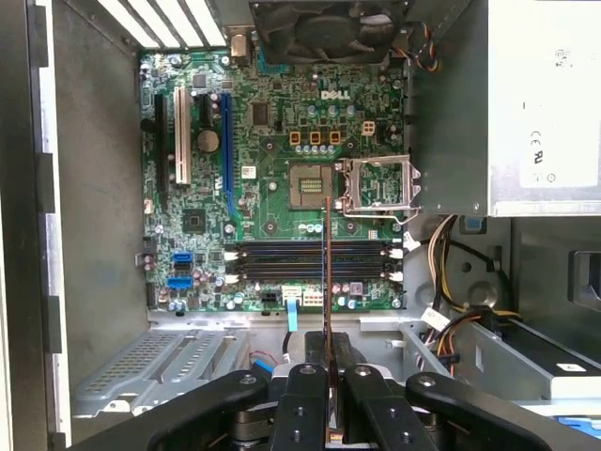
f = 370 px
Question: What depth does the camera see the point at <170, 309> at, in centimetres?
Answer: It's 35.0 centimetres away.

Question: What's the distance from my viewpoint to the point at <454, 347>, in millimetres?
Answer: Estimated at 337 millimetres.

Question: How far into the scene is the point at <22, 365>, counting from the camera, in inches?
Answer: The camera is 7.8 inches from the point at <22, 365>.

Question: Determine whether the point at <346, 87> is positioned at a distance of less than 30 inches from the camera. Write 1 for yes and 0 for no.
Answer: 1

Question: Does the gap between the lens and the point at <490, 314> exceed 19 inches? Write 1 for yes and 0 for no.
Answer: 0

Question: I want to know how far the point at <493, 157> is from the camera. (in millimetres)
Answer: The point at <493, 157> sits about 205 millimetres away.

